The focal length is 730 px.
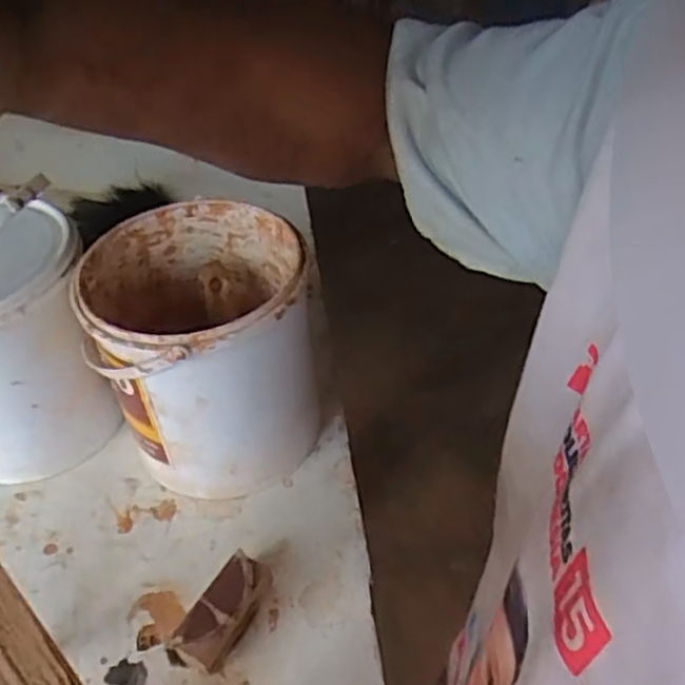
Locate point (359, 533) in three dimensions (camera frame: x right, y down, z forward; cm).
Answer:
(1.4, 15.9, 60.9)

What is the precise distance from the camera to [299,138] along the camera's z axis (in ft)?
1.077

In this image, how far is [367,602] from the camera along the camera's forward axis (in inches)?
22.18

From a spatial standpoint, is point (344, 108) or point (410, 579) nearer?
point (344, 108)

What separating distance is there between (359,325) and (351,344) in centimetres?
4.9

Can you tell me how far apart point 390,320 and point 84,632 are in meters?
1.268

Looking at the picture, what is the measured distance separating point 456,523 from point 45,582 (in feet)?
4.134

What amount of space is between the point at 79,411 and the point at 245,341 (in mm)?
215

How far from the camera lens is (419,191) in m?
0.363

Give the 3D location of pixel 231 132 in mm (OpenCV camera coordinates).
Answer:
(-45, -86, 299)

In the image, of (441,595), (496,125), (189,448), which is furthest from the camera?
(441,595)

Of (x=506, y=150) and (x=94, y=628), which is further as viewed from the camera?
(x=94, y=628)

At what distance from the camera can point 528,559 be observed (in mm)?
333

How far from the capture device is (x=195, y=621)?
53.2 centimetres

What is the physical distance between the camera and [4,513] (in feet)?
2.106

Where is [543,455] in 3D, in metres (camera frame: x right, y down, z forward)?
(0.103, 0.058, 0.377)

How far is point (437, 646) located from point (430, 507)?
1.017ft

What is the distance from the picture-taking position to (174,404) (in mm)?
559

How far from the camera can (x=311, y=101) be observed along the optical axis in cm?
31.4

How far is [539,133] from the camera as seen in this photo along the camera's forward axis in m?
0.303

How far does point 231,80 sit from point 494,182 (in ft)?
0.399

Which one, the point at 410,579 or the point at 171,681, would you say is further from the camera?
the point at 410,579

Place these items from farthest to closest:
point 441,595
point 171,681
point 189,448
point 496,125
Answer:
point 441,595, point 189,448, point 171,681, point 496,125
